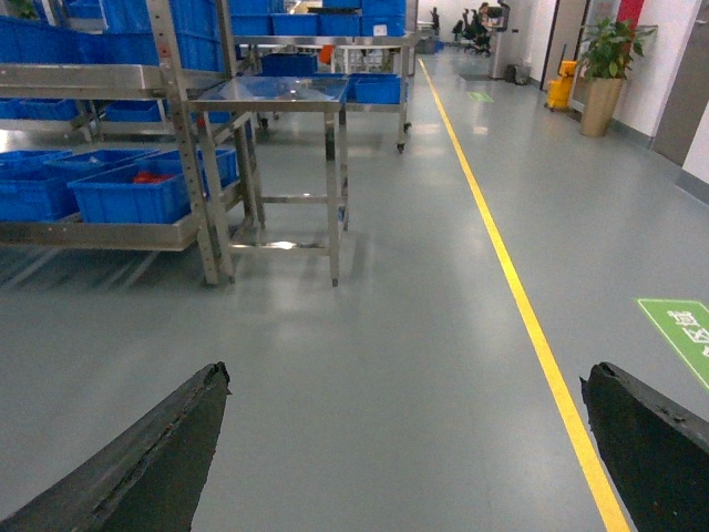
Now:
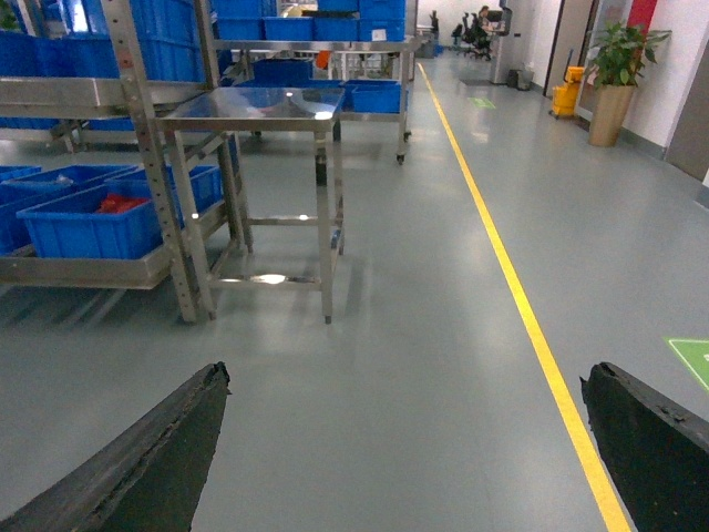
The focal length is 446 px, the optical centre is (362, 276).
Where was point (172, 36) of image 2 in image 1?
[196, 30]
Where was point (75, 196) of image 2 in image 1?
[112, 172]
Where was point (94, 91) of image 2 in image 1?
[140, 76]
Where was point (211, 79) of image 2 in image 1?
[229, 69]
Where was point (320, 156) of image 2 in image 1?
[330, 134]
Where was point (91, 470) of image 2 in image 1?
on the gripper
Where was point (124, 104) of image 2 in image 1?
[162, 88]
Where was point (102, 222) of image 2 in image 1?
[141, 190]
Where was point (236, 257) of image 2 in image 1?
[251, 232]
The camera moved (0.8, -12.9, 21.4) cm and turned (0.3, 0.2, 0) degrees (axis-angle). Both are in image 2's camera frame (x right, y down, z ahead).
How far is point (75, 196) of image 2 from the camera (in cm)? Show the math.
Same point in image 1: (112, 172)
Lens distortion: small
Without the rotation = (112, 172) rotated by (-0.3, -0.2, 0) degrees = (110, 174)
Disparity in x = 110 - 75 = 35 px
Pixels from centre = 110 - 362 = -252 px
Depth = (focal length * move right - pixels from centre * move ahead) / disparity = (446 * 0.8 - (-252) * 21.4) / 35 = (356.8 - (-5392.8)) / 35 = 5749.6 / 35 = 164.3 cm
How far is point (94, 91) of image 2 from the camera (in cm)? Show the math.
Same point in image 1: (140, 76)
Lens distortion: small
Without the rotation = (140, 76) rotated by (-0.3, -0.2, 0) degrees = (139, 78)
Disparity in x = 139 - 94 = 45 px
Pixels from centre = 139 - 362 = -223 px
Depth = (focal length * move right - pixels from centre * move ahead) / disparity = (446 * 0.8 - (-223) * 21.4) / 45 = (356.8 - (-4772.2)) / 45 = 5129 / 45 = 114.0 cm
